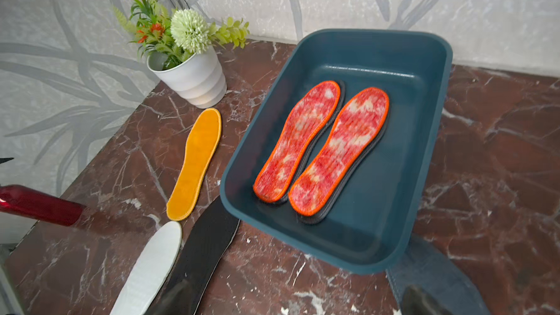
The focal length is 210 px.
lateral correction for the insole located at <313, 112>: right
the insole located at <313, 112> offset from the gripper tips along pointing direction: 13 inches
